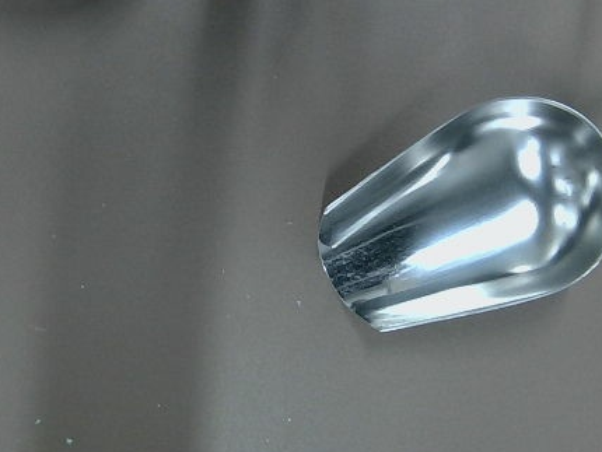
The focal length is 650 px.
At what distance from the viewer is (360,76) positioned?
344mm

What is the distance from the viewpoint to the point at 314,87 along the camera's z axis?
34.3 cm

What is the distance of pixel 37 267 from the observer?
1.131ft

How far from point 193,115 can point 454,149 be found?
13.6 centimetres

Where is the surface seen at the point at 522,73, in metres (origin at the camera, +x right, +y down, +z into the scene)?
(0.119, -0.082, 0.345)

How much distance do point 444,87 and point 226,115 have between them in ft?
0.385

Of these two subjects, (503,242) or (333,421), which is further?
(333,421)

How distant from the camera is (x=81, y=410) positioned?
1.141 ft

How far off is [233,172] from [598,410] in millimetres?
237

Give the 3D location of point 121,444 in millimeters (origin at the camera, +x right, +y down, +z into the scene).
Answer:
(-96, 117, 349)

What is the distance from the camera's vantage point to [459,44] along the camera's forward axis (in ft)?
1.128

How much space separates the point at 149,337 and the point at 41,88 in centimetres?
14.3

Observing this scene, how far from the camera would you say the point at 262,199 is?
34.5 centimetres

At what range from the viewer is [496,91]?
34.5 cm

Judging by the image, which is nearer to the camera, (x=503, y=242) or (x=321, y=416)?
(x=503, y=242)

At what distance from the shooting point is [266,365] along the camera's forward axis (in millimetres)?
349

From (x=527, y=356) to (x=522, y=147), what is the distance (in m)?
0.114

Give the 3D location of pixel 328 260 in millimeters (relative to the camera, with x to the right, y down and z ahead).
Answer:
(14, 19, 343)

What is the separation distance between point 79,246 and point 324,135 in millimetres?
143

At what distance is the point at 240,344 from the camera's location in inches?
13.70
